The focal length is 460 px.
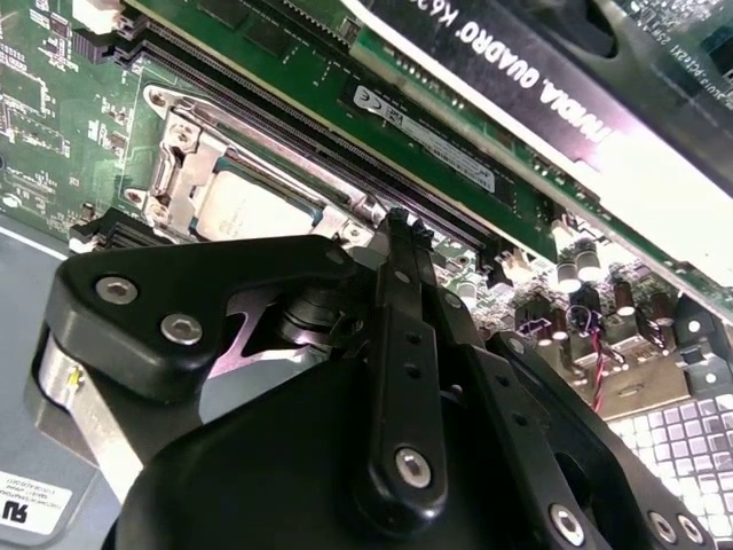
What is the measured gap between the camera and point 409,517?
0.06 meters

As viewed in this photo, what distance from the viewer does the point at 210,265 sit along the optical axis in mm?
90

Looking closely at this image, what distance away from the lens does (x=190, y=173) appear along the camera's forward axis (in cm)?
16.6

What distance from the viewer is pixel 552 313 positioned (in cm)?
19.2

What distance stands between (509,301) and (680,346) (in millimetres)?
65

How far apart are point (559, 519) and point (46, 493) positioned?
0.663ft

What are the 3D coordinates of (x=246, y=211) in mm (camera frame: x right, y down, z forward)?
(-45, -23, 173)

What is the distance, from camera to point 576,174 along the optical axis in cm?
6.4

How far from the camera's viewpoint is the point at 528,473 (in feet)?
0.23

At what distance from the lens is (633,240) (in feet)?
0.23

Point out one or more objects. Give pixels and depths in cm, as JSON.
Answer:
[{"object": "cpu", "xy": [247, 206], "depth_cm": 17.1}]

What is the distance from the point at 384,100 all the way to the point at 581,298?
0.11 metres

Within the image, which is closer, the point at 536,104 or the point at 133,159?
the point at 536,104

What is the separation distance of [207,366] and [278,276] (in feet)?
0.10

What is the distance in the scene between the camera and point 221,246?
0.10 meters

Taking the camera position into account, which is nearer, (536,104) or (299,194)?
(536,104)

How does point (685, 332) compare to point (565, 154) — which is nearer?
point (565, 154)

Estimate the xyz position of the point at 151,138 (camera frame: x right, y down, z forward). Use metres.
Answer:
(-0.078, -0.049, 0.166)
